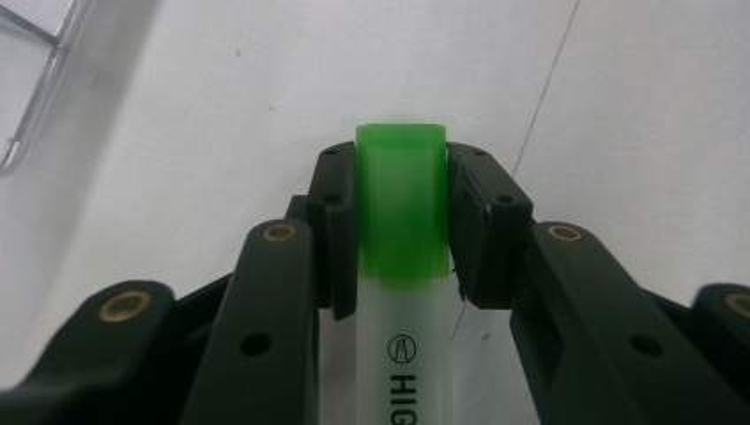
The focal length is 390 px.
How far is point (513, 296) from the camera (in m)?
0.08
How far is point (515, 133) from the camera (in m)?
0.11
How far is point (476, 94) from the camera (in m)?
0.11
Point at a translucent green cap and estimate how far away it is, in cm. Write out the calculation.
Location: (402, 172)
Opposite edges: (400, 124), (404, 286)
Span in pixels = √((404 − 400)² + (286 − 124)²) = 162 px
Actual span ≈ 3.8 cm
Depth = focal length × actual span ÷ span in pixels = 390 × 3.8 ÷ 162 = 9.1 cm
